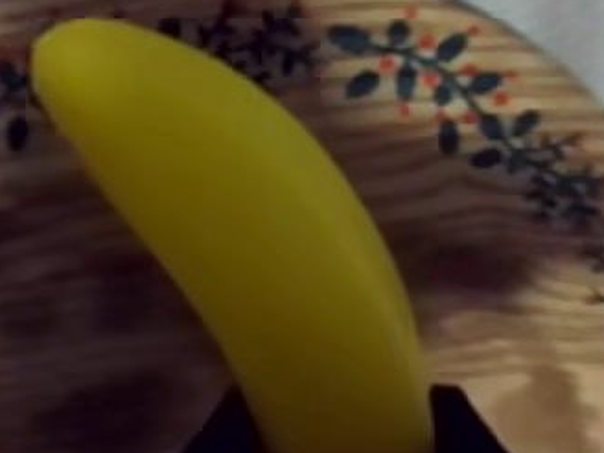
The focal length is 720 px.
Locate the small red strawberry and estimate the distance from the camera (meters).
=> I can't tell, because I don't see any small red strawberry.
Estimate the distance between the camera and the banana at (245, 251).
=> About 0.100 meters.
